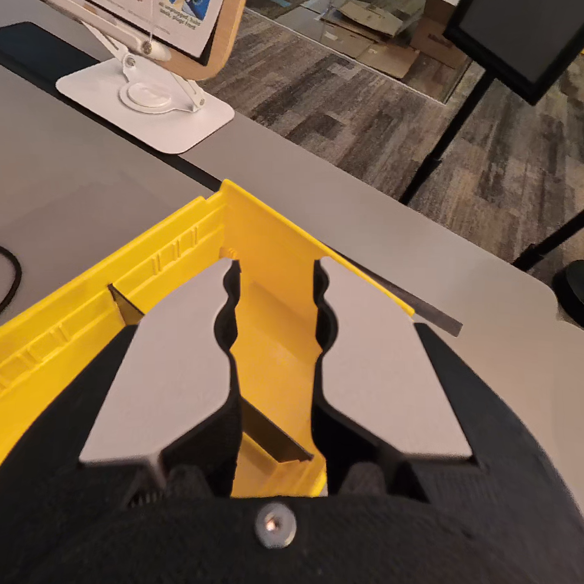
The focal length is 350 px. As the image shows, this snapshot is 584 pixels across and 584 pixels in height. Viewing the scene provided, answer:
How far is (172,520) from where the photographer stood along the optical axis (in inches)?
2.01

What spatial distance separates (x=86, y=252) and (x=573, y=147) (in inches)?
127.48

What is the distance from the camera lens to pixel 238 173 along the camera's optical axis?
1.603 ft

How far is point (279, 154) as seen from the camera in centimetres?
53.4

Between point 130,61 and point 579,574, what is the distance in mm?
688

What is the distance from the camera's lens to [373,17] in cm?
284.1

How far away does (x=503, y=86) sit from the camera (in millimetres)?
2830

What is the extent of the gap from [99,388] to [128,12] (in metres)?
0.43

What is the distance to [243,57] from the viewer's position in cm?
211.9

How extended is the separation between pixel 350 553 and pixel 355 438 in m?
0.02

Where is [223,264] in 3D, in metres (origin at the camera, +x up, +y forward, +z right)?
(0.010, 0.120, -0.025)

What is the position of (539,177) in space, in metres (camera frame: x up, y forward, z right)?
(0.704, 2.169, 1.495)

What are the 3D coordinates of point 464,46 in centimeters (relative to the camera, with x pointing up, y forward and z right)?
(49.0, 69.5, 34.0)

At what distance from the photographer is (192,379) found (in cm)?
7.8

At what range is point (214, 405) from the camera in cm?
7.3

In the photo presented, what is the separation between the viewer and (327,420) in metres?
0.07
